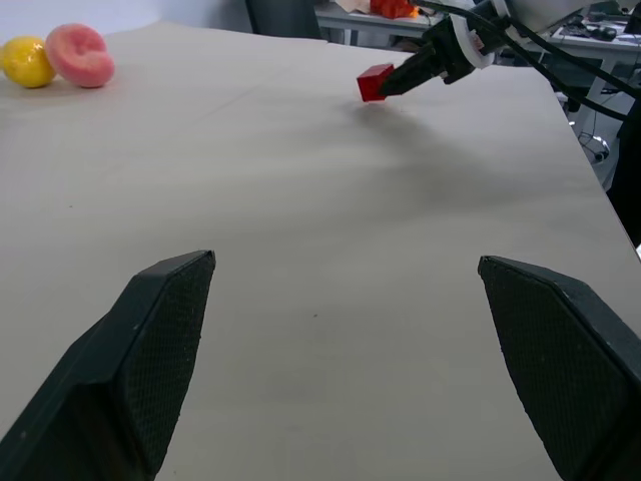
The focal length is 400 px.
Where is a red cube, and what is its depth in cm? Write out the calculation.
Pixel: (375, 75)
Edge pixels: (374, 66), (379, 99)
Apparent size = sqrt((379 - 374)^2 + (99 - 66)^2) = 33 px
Physical size: about 4.0 cm
Depth = focal length * physical size / apparent size = 400 * 4.0 / 33 = 48.5 cm
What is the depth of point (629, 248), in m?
0.275
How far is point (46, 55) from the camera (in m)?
0.471
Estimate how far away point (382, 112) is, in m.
0.460
